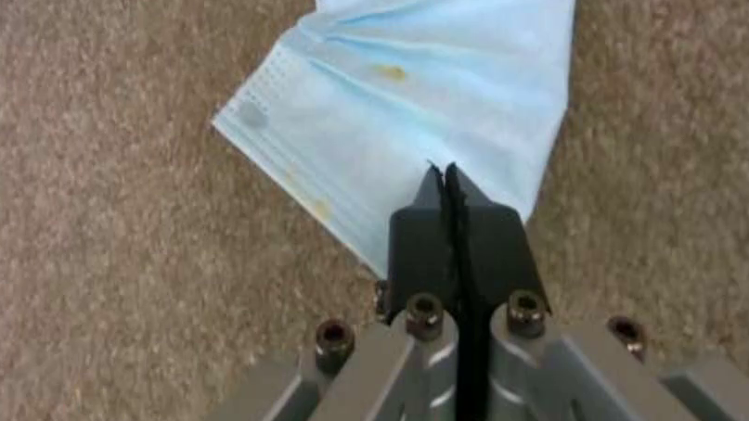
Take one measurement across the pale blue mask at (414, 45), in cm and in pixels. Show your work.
Actual size: about 9.1 cm
Edge pixels: (316, 0), (563, 115)
Size in the image = sqrt((563 - 316)^2 + (115 - 0)^2) = 272 px
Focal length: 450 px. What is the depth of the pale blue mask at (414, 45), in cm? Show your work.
Distance = focal length * actual size / size in the image = 450 * 9.1 / 272 = 15.1 cm
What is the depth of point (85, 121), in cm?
19.4
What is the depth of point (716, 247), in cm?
12.7
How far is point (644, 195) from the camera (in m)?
0.13
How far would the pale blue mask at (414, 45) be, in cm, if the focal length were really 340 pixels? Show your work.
Distance = focal length * actual size / size in the image = 340 * 9.1 / 272 = 11.4 cm
